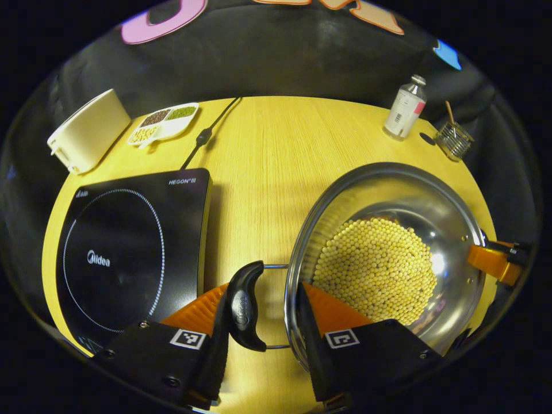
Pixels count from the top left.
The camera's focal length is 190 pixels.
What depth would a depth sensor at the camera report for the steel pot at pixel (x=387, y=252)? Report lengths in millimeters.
~183 mm
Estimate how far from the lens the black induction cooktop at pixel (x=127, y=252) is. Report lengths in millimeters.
~142 mm
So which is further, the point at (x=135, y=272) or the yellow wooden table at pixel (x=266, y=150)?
the yellow wooden table at pixel (x=266, y=150)
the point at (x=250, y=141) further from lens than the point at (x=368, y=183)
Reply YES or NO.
YES
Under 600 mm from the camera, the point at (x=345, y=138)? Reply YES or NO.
YES
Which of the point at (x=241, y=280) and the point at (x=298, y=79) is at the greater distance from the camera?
the point at (x=298, y=79)
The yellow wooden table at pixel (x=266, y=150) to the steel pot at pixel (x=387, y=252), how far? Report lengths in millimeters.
~234 mm
